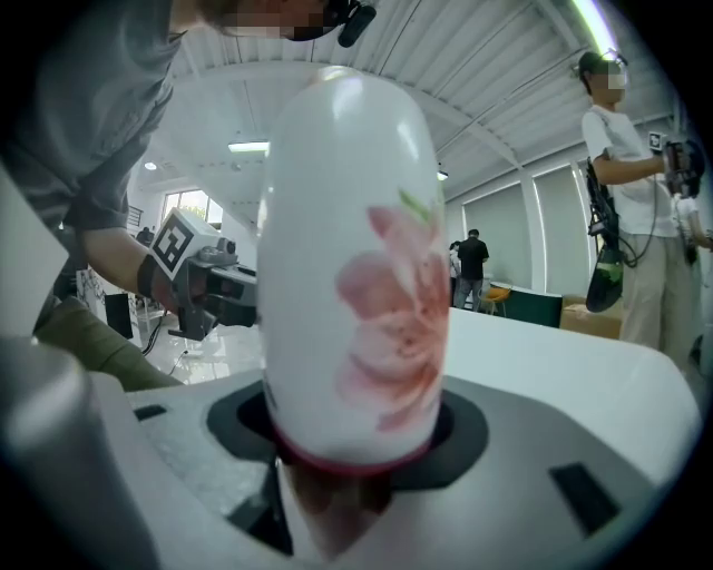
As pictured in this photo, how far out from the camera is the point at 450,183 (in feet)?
9.732

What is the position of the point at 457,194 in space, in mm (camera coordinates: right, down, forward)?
(2293, -1988, 3067)

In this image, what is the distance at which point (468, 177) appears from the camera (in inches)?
103.76

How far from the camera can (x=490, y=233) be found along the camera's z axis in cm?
274.0

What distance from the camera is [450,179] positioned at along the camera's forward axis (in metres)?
2.846

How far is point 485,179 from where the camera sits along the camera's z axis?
94.62 inches

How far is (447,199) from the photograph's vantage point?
339.9cm

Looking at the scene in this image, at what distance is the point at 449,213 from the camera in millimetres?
3644

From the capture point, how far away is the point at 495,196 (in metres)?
2.510
